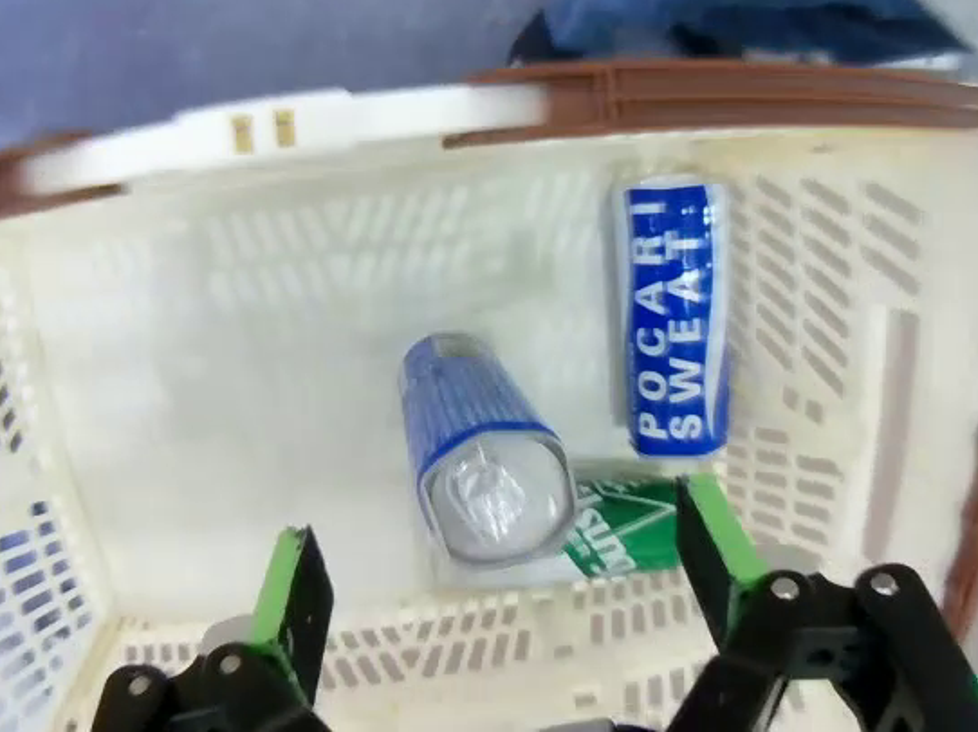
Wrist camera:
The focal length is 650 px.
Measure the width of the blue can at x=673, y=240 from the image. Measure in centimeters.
4.6 cm
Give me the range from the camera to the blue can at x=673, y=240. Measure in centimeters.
27.6 cm
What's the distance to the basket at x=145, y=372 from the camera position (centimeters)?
30.1 cm
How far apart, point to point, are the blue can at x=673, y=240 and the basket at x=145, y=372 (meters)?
0.262 m
